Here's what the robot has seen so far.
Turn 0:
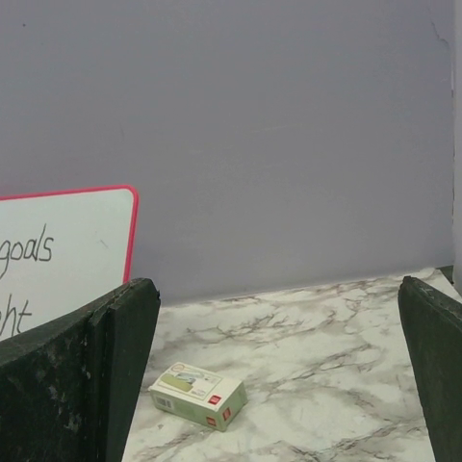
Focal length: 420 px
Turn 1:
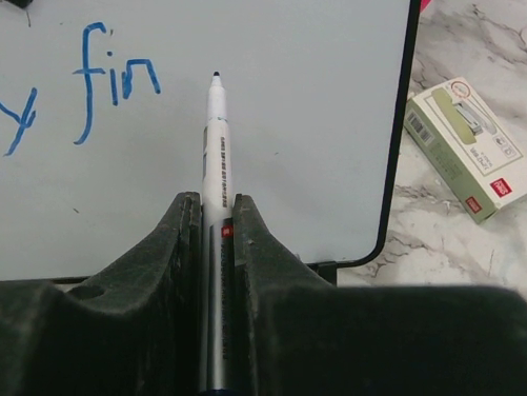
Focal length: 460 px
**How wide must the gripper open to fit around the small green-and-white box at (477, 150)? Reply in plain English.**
Best guess: 2.4 inches.

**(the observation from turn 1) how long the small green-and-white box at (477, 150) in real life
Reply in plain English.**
About 4.3 inches.

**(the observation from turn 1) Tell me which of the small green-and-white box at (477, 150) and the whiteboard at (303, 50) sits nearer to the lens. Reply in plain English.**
That's the whiteboard.

